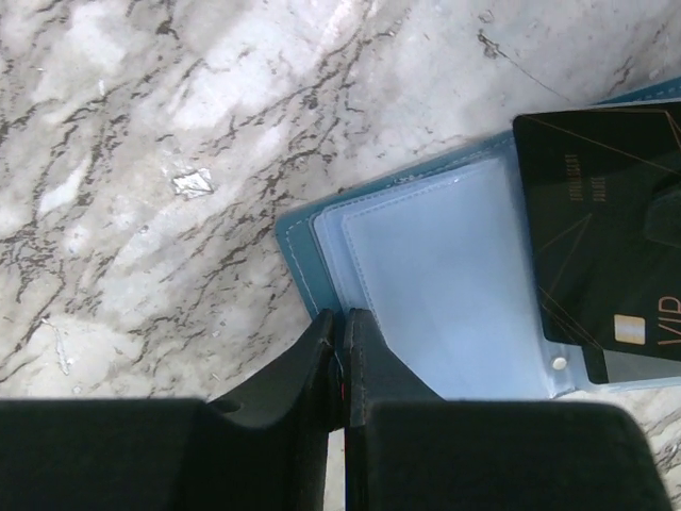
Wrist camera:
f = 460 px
- Report the depth value at the spot at (562, 386). Give it in centimetres. A rough figure will do. Spell it out.
- Sixteen centimetres.
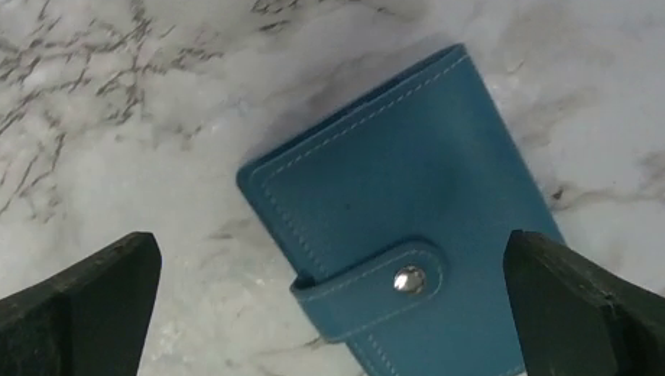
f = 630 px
- Report the depth value at the spot at (26, 327). Give it in centimetres. A rough figure will do. Spell it out.
- Nine centimetres.
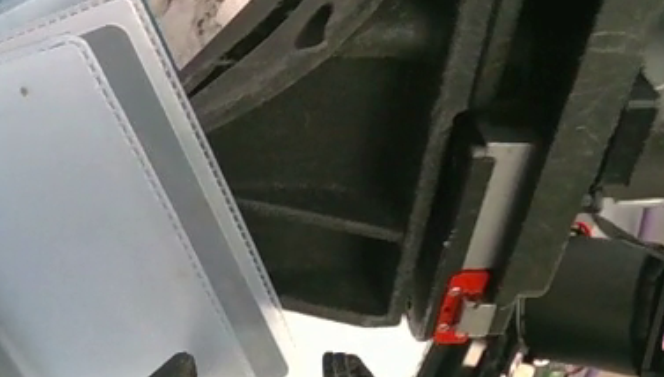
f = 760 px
- Report the depth value at the spot at (127, 92). Give it in centimetres. A rough figure will do. Spell it out.
- Thirteen centimetres.
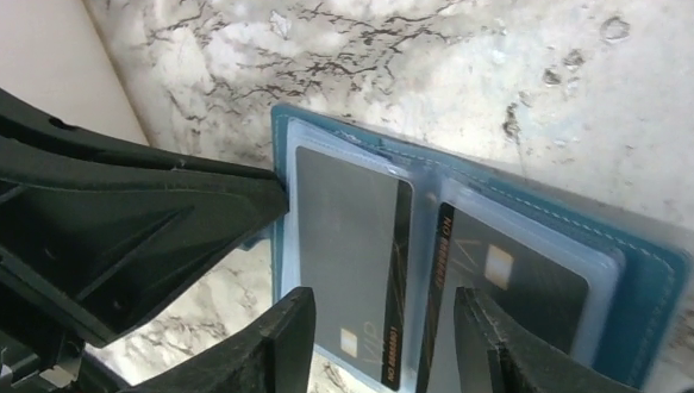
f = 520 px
- Report the depth value at the spot at (481, 183). Give it in centimetres. A rough figure will do. Spell it out.
- Fifteen centimetres.
